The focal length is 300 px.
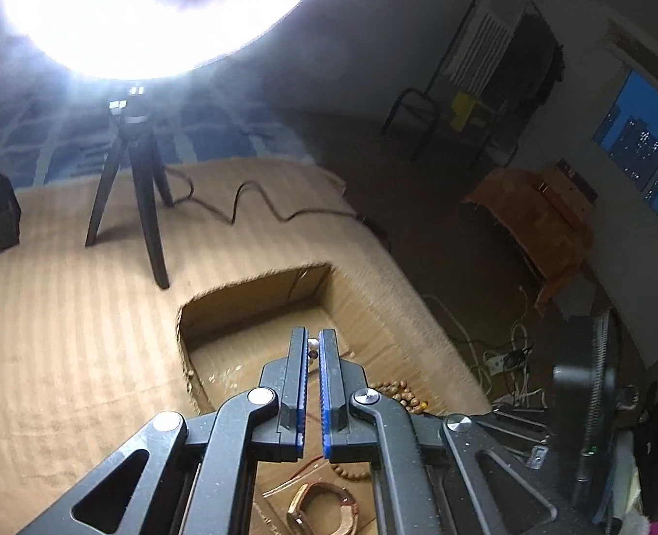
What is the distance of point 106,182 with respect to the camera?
0.765 ft

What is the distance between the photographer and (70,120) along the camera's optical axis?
413mm

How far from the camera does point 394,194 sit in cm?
128.9

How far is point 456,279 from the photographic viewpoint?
1045mm

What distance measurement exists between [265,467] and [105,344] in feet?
0.607

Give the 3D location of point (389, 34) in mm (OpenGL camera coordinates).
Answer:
(378, 1353, -1344)

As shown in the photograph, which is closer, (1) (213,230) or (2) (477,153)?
(1) (213,230)

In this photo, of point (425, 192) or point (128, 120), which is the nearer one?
point (128, 120)

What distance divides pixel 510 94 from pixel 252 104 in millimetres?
1902

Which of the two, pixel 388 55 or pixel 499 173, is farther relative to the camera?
pixel 388 55

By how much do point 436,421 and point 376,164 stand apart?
4.851 feet

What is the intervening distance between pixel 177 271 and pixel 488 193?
4.947ft

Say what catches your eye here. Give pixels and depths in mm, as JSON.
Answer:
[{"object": "brown watch", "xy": [323, 514], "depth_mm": 192}, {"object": "black tripod", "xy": [141, 187], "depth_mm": 231}]

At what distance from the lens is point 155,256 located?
10.66 inches

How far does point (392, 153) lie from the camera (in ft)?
5.275

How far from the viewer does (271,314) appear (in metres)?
0.305

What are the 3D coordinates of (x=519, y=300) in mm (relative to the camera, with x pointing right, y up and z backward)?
(854, -150, -1144)

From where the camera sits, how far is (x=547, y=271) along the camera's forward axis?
1194 millimetres
